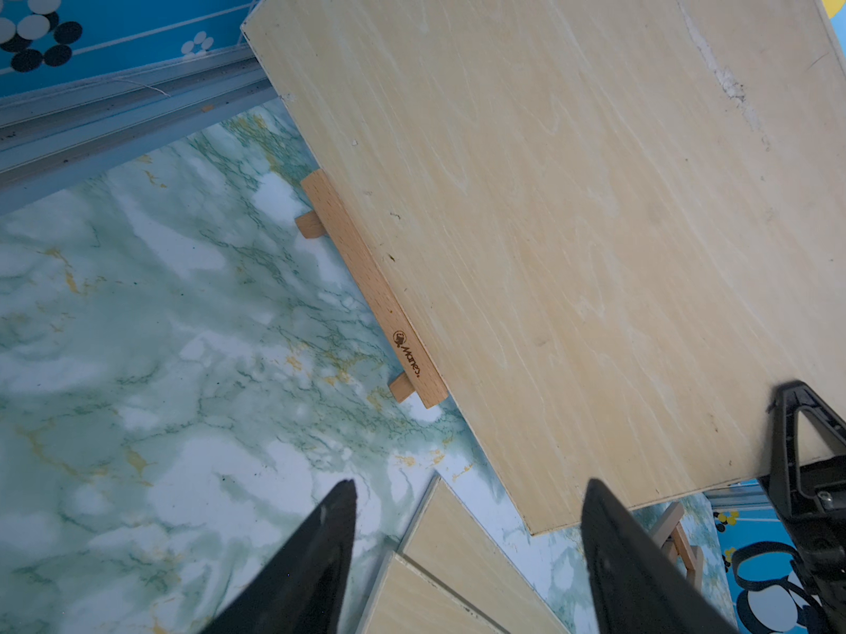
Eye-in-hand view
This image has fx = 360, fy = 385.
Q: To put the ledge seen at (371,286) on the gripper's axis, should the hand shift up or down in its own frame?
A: Down
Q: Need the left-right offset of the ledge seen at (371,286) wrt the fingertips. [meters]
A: Left: 0.074 metres
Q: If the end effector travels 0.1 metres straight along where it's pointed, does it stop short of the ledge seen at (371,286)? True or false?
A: True
